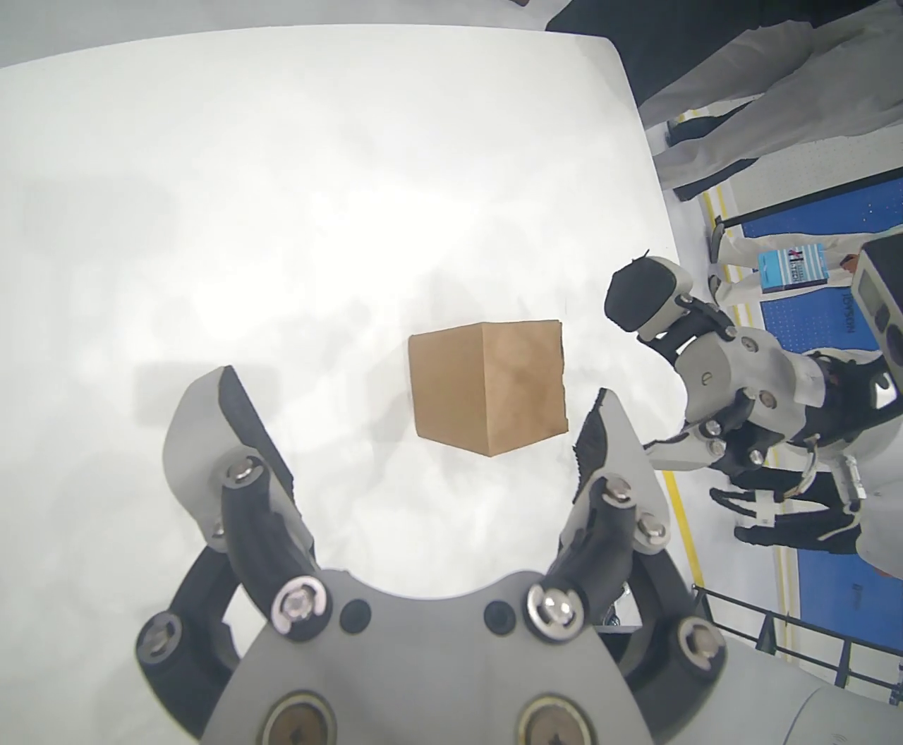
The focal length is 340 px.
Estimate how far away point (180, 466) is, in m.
0.082
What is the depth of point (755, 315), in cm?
249.6
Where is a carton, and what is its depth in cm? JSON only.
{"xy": [488, 389], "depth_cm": 20.0}
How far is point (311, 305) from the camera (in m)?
0.217
